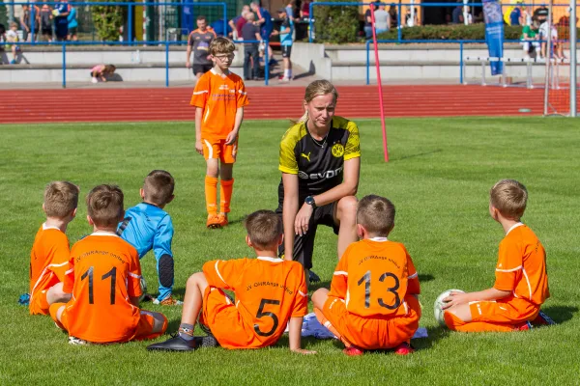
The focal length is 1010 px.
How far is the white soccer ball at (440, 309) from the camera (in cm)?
705.5
